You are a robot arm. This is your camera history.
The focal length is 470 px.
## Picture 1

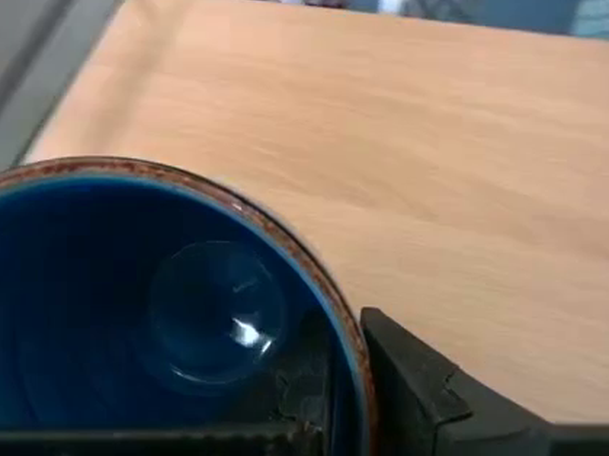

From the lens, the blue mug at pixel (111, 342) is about 13.4 centimetres away.
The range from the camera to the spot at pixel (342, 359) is 8.0 centimetres.
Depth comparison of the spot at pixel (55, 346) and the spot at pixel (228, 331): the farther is the spot at pixel (228, 331).
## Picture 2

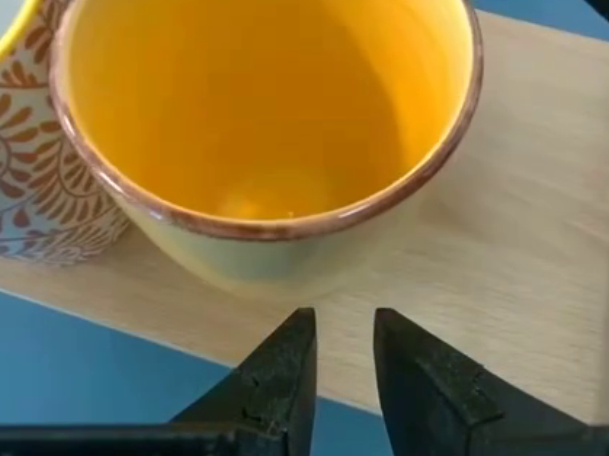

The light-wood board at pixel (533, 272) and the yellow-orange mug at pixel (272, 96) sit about 12.2 centimetres from each other.
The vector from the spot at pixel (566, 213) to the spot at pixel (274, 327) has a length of 12.8 centimetres.
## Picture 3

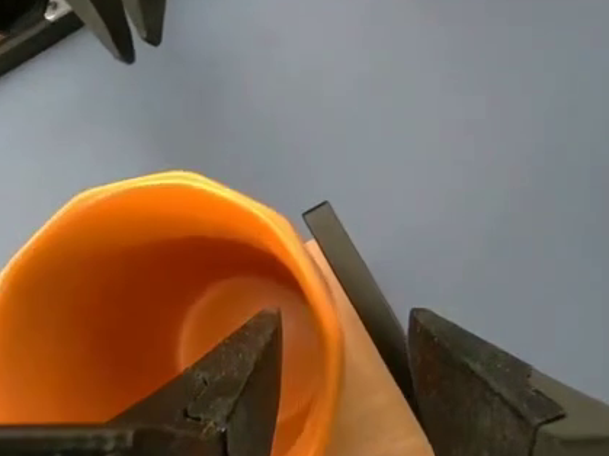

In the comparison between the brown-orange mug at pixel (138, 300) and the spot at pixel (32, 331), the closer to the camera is the spot at pixel (32, 331).
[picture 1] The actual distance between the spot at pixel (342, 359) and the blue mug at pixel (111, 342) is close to 8.3 centimetres.
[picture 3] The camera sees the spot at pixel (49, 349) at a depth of 12.6 centimetres.
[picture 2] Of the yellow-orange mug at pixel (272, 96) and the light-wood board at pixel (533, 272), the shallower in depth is the yellow-orange mug.
